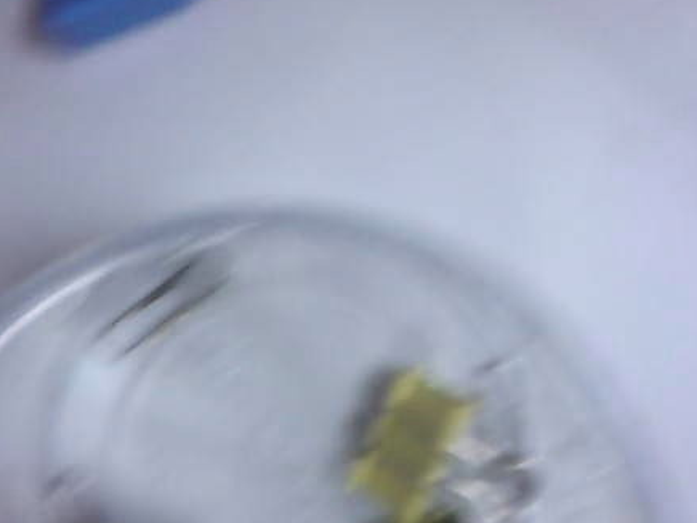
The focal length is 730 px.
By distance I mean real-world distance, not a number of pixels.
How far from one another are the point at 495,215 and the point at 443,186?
0.012 metres

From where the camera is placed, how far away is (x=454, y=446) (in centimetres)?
14.7

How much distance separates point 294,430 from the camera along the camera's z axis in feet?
0.479

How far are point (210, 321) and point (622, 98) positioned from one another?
3.70 inches

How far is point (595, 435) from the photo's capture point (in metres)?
0.149

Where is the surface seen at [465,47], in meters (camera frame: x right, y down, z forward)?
(0.023, -0.042, 0.146)

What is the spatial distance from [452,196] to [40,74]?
3.26 inches

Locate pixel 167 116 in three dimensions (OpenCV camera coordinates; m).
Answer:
(-0.035, -0.028, 0.144)

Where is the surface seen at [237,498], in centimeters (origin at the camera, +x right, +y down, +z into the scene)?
(-2.2, 4.8, 14.6)

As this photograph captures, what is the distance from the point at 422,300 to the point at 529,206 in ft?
0.095

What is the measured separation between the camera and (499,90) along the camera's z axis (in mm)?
147

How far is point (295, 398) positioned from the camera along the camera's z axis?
0.146 meters

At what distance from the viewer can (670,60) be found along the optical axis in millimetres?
148

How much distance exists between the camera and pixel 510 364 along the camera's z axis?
148 millimetres

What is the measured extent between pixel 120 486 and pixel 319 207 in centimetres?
6.7

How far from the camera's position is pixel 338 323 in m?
0.146

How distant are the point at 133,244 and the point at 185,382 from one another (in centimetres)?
2.9

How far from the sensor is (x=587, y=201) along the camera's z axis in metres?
0.148
